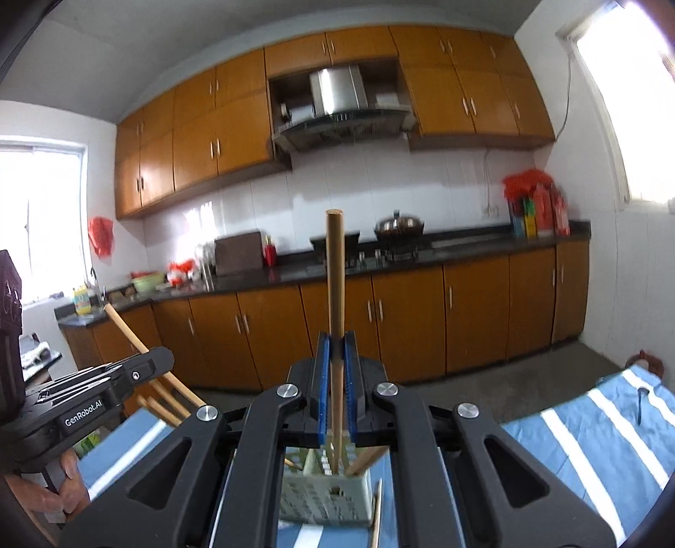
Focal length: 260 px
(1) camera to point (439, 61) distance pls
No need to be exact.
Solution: 124 centimetres.
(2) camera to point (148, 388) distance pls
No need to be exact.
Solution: 132 centimetres.
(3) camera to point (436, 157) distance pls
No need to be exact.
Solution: 172 centimetres.
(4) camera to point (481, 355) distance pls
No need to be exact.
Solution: 135 centimetres.
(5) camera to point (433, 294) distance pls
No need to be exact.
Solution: 132 centimetres.
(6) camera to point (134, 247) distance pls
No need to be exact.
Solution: 193 centimetres.
